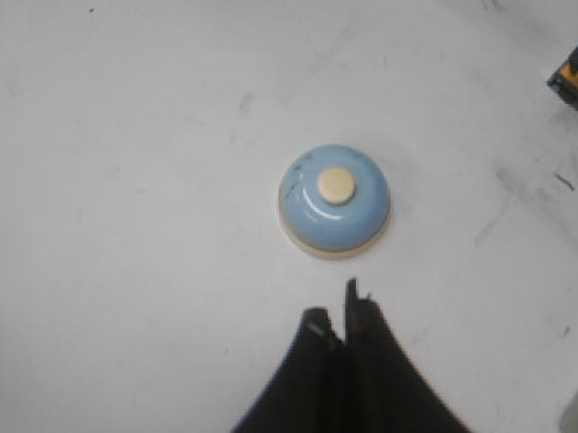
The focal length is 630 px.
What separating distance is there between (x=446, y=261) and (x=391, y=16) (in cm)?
15.5

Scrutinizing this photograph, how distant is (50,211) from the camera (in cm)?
35.8

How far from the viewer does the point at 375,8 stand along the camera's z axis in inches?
15.15

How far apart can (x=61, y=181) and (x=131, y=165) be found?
0.127 feet

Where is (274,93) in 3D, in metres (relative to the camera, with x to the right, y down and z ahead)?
(-0.009, -0.073, 0.373)

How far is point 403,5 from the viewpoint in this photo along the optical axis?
385 millimetres

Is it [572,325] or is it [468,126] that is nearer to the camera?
[572,325]

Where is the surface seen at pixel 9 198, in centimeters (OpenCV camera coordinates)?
(-15.3, -1.0, 36.1)

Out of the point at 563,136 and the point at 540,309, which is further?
the point at 563,136

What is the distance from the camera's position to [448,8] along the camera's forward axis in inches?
15.10

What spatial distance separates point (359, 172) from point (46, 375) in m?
0.189

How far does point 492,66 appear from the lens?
37.4 centimetres

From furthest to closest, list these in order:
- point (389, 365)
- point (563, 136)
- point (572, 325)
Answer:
point (563, 136) → point (572, 325) → point (389, 365)

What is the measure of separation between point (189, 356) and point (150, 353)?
0.020 meters

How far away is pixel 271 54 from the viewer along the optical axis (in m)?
0.379

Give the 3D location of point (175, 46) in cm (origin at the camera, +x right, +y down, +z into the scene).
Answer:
(-6.8, -10.2, 38.1)

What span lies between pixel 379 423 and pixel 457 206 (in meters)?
0.292

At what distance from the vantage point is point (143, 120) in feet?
1.215

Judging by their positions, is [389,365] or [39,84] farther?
[39,84]

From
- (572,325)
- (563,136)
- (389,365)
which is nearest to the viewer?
(389,365)

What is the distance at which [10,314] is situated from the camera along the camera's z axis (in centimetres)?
34.6

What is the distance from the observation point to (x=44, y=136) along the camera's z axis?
36.9 centimetres

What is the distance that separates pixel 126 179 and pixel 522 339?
0.234m
